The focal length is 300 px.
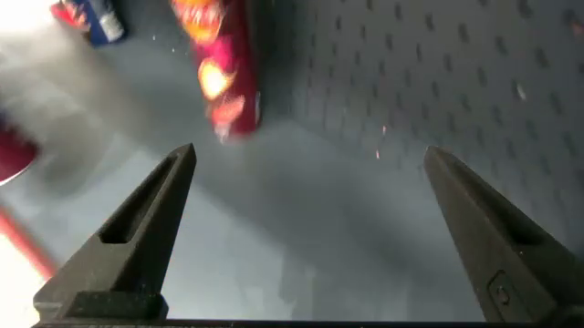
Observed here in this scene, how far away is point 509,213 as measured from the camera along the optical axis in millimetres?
85

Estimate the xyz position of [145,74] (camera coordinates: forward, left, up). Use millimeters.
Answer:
(460, 224, 138)

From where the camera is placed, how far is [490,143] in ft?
0.927

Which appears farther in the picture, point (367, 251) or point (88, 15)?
point (88, 15)

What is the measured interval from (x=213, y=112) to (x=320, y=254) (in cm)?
20.0

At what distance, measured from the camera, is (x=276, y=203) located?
0.331 m

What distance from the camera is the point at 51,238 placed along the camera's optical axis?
303 millimetres

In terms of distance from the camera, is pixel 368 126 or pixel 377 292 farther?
pixel 368 126

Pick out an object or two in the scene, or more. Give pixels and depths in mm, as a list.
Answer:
- upright can (224, 68): 296 mm

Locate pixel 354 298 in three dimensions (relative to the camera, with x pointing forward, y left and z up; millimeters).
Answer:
(274, -59, -125)

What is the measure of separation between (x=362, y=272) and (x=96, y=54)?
0.509 metres

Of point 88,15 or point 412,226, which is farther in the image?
point 88,15

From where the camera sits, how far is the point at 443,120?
29.3 cm

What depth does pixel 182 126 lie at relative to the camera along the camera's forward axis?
398 mm

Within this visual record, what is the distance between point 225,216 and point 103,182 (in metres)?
0.150

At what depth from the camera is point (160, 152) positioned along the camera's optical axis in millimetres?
367

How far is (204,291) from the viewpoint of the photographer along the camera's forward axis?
276mm

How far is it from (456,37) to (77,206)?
0.400 meters
